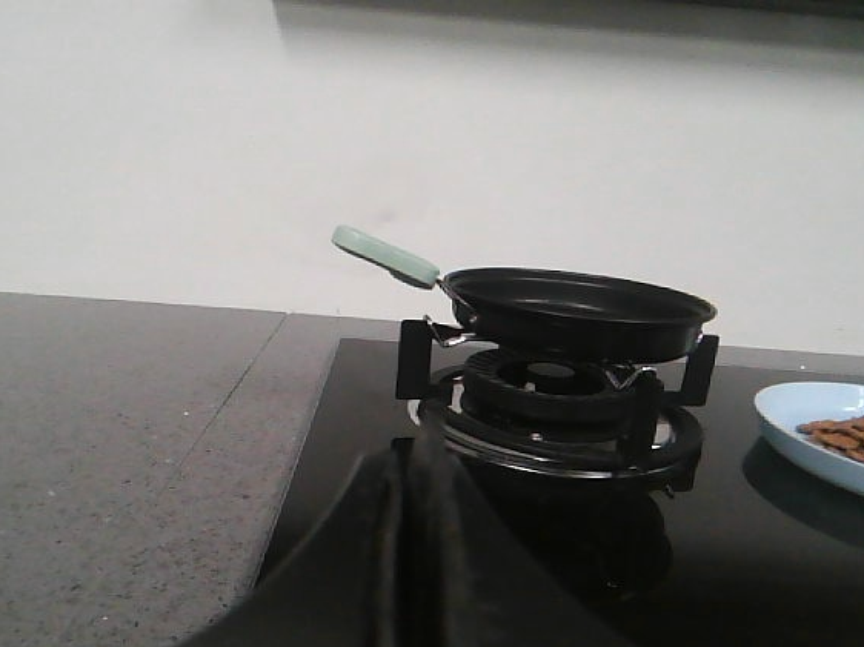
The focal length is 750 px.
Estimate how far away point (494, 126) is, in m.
0.709
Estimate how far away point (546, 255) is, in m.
0.741
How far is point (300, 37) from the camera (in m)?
0.687
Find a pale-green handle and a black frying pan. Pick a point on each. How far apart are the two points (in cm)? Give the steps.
Pale-green handle: pixel (406, 268), depth ≈ 40.7 cm
Black frying pan: pixel (658, 326), depth ≈ 39.5 cm
Gap across the image ≈ 13.6 cm
Depth gap = 40.7 − 39.5 = 1.2 cm
Distance = √(gap across the image² + depth gap²) = √(13.6² + 1.2²) = 13.7 cm
